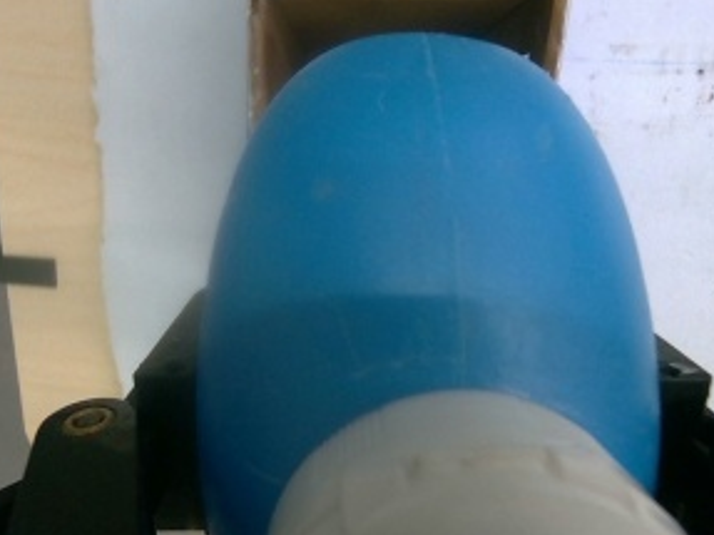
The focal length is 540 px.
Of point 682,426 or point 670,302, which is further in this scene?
point 670,302

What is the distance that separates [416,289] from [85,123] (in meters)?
0.359

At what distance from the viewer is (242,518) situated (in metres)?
0.067

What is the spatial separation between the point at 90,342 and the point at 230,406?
37.0 centimetres

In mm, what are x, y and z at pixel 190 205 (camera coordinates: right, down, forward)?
(-111, -41, 358)

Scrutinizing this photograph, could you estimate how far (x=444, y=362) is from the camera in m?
0.063

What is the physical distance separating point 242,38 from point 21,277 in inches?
9.12

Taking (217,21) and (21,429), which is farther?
(21,429)

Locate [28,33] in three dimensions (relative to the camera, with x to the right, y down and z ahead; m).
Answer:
(-0.212, -0.151, 0.343)

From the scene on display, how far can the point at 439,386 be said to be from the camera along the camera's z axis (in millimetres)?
62

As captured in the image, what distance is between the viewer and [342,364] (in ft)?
0.209

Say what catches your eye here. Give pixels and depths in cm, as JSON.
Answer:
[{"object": "blue bottle", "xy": [424, 265], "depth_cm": 6.6}, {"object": "box", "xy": [411, 8], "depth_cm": 20.4}]

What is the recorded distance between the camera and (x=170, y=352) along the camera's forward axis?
81mm

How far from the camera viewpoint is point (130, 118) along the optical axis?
34.7 cm

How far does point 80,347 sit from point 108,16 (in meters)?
0.228

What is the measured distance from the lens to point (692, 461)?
7.7cm

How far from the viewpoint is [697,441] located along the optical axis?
0.077 metres

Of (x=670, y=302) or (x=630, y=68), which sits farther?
(x=670, y=302)
